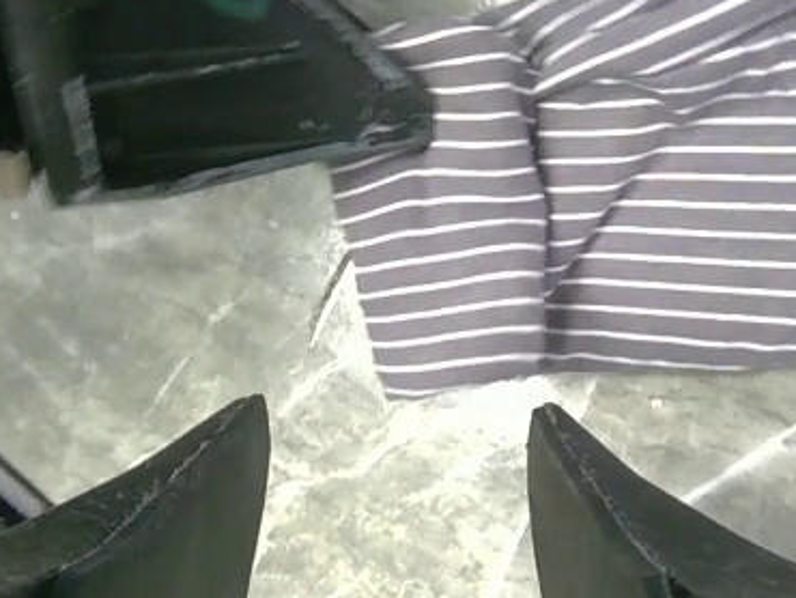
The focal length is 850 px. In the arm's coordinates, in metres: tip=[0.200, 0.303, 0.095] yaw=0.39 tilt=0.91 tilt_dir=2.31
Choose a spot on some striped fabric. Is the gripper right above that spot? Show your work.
Striped fabric: pixel (758, 145)
Where the gripper would land: (508, 383)
Gap right in the image ≈ 0.056 m
Gap up in the image ≈ 0.057 m
Image right, in the arm's axes = (cos(yaw), sin(yaw)) = (cos(0.39), sin(0.39)) = (0.925, 0.380)
Image up, in the arm's axes = (-sin(yaw), cos(yaw)) = (-0.380, 0.925)
Move = gap right × image right + gap up × image up = 0.056 × (0.925, 0.380) + 0.057 × (-0.380, 0.925) = (0.030, 0.074) m
Goal = tip + move = (0.200, 0.303) + (0.030, 0.074) = (0.230, 0.377) m
Distance to move = √(0.030² + 0.074²) = 0.080 m
Lined up (within 0.02 m)? 0.080 ≥ 0.02, so no
